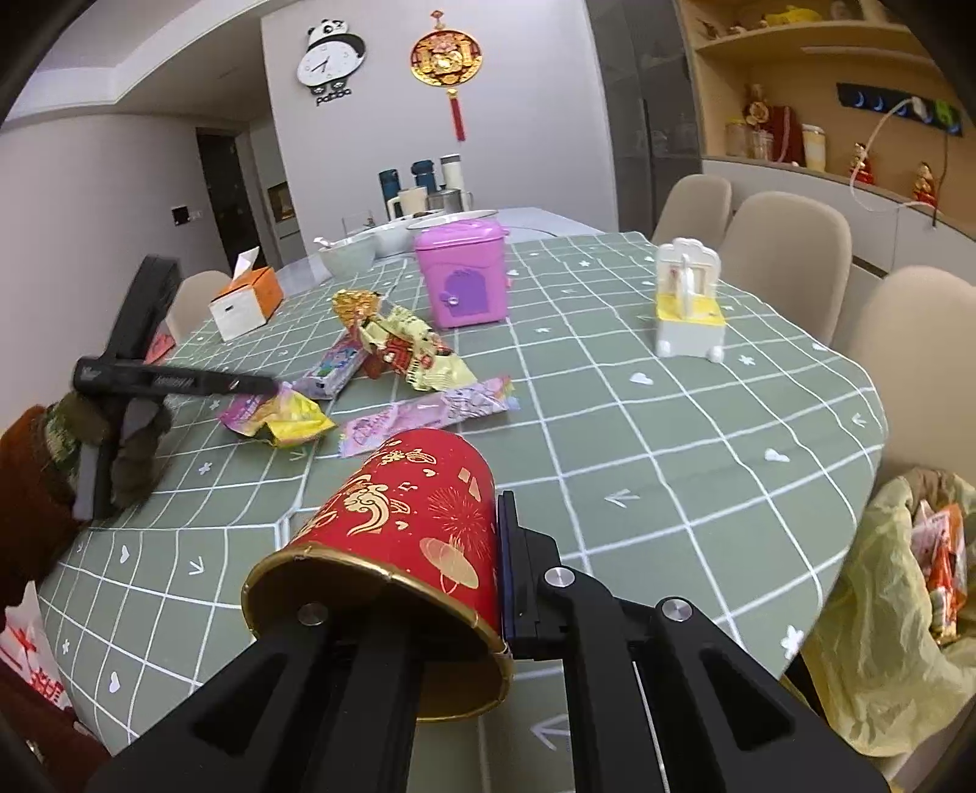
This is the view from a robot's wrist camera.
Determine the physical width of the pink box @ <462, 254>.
7.2 centimeters.
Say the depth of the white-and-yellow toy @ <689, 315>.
24.5 centimeters.
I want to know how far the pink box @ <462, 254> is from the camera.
30.0 centimeters.
